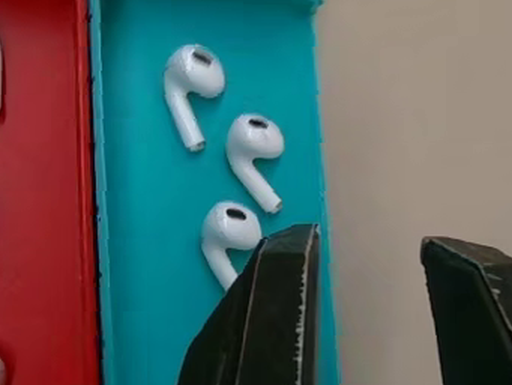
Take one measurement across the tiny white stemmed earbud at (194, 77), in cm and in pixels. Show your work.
True size ≈ 2.6 cm
Edges: (177, 128), (205, 48)
Size in pixels = √((205 - 177)² + (128 - 48)²) = 85 px
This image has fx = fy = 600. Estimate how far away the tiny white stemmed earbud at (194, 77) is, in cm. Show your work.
Distance = focal length · true size / size in pixels = 600 · 2.6 / 85 = 18.4 cm
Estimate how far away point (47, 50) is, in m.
0.17
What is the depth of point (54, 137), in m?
0.17
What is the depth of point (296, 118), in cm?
19.7
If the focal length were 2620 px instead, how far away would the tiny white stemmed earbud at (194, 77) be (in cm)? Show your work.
Distance = focal length · true size / size in pixels = 2620 · 2.6 / 85 = 80.1 cm
